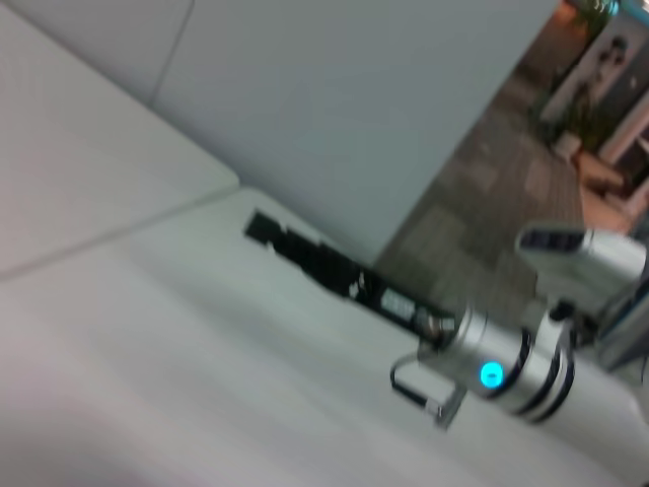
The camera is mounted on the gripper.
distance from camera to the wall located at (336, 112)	760 millimetres
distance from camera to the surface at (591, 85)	4727 millimetres
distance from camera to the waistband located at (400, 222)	no waistband in view
